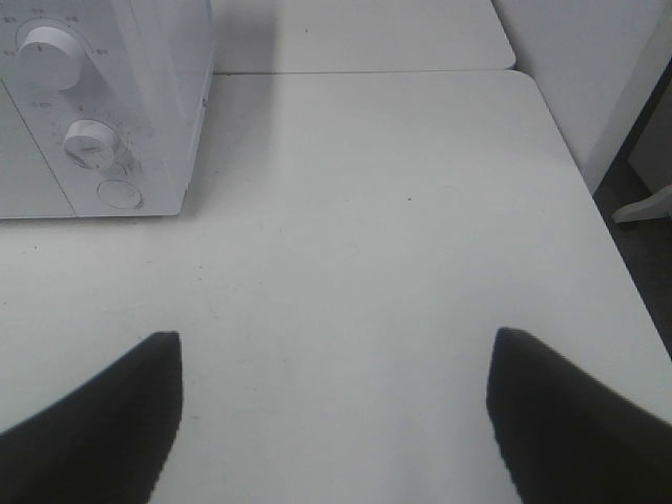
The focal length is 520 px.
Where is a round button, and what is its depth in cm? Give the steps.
Pixel: (53, 57)
Endpoints: (39, 84), (65, 31)
Size in pixels = √((65 − 39)² + (84 − 31)²) = 59 px
Actual size ≈ 3.9 cm
Distance = focal length × actual size ÷ size in pixels = 520 × 3.9 ÷ 59 = 34.4 cm
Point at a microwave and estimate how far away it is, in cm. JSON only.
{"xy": [106, 86], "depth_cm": 37.1}
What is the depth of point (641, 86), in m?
0.48
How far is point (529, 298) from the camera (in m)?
0.45
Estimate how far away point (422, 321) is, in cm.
43.1
